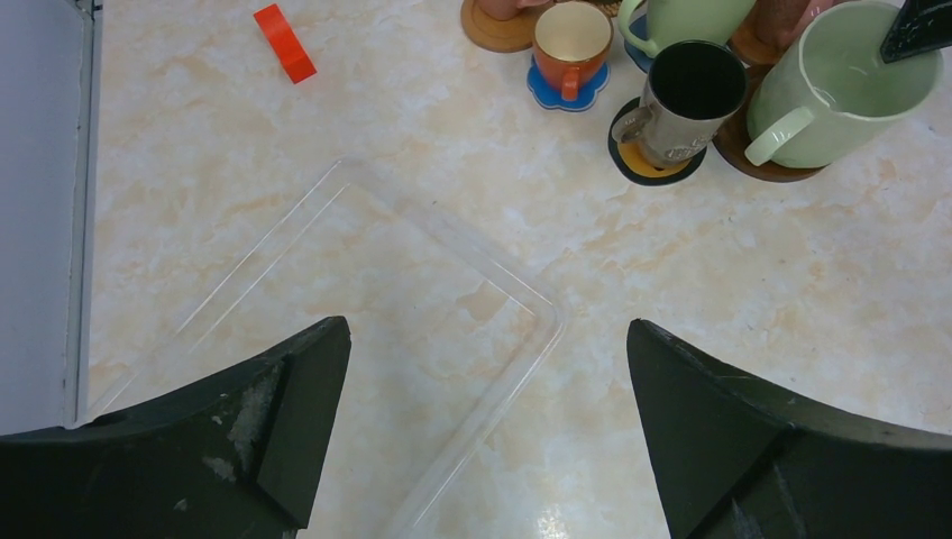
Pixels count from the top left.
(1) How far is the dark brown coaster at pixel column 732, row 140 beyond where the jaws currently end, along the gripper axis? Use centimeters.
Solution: About 26.0 centimeters
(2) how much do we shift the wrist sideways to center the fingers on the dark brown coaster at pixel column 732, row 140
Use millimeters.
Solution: Right by 207 millimeters
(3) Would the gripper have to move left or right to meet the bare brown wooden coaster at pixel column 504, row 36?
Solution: Right
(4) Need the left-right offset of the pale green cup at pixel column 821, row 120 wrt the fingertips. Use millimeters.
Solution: Right by 226 millimeters
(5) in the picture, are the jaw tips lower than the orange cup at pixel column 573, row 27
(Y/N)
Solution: Y
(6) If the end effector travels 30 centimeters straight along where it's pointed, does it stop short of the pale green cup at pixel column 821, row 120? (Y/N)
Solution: N
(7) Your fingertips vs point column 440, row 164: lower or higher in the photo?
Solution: Lower
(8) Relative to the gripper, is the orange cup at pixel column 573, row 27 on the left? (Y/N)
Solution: N
